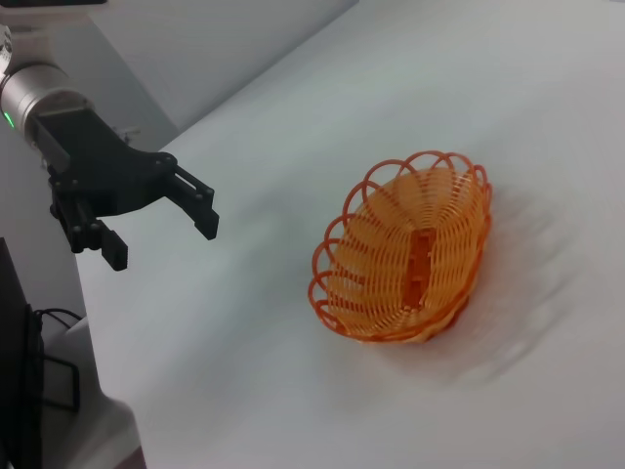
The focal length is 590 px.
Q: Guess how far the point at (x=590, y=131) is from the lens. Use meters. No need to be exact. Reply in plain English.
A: The distance between the lens and the point at (x=590, y=131) is 0.45 m.
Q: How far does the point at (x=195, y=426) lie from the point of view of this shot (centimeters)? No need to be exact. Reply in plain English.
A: The depth of the point at (x=195, y=426) is 44 cm.
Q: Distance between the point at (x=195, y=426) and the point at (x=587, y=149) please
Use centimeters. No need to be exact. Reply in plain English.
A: The point at (x=195, y=426) and the point at (x=587, y=149) sit about 35 cm from each other.
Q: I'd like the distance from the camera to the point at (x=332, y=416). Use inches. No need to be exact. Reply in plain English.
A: Seen from the camera, the point at (x=332, y=416) lies at a depth of 15 in.
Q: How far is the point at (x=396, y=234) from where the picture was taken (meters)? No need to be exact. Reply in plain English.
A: The estimated depth of the point at (x=396, y=234) from the camera is 0.45 m.
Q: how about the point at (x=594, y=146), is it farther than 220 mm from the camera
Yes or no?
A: yes
